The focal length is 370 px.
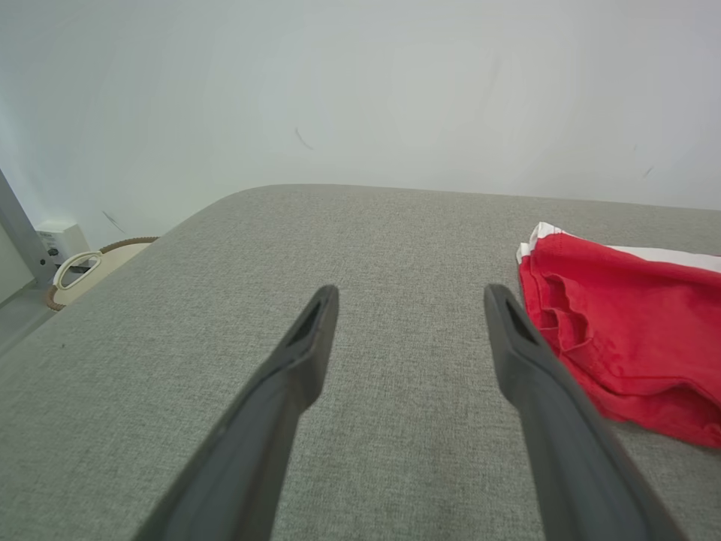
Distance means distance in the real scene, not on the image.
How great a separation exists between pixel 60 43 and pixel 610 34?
2.723 ft

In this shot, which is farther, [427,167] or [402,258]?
[427,167]

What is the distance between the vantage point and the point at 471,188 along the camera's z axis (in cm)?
56.7

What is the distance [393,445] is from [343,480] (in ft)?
0.087

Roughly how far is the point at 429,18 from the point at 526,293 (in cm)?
42.8

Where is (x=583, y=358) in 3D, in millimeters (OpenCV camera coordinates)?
(112, 45, 173)

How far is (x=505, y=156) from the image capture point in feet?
1.748

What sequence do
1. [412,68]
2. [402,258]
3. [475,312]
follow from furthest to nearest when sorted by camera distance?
[412,68] > [402,258] > [475,312]

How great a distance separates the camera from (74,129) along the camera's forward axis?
67.8cm

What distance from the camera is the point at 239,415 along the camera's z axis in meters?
0.069

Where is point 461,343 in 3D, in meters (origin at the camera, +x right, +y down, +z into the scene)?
(0.060, 0.043, 0.214)

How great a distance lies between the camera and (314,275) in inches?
11.21

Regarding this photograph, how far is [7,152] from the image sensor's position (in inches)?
29.03

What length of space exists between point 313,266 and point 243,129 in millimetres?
412

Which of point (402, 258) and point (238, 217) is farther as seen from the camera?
point (238, 217)

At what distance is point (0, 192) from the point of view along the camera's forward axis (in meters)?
0.714

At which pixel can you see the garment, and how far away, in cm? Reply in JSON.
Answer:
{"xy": [714, 352], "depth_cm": 16.3}

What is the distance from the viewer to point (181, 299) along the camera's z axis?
0.281 m
